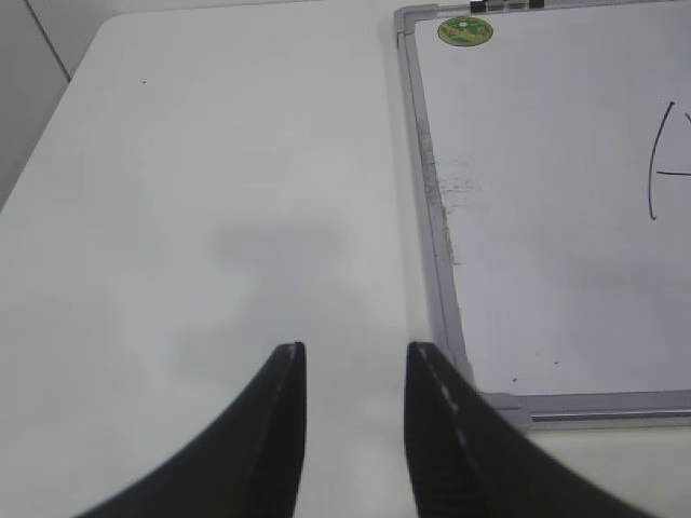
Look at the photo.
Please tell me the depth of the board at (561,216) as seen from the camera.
14.9 inches from the camera.
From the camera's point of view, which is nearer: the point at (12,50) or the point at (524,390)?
Going with the point at (524,390).
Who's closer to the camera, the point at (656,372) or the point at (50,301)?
The point at (656,372) is in front.
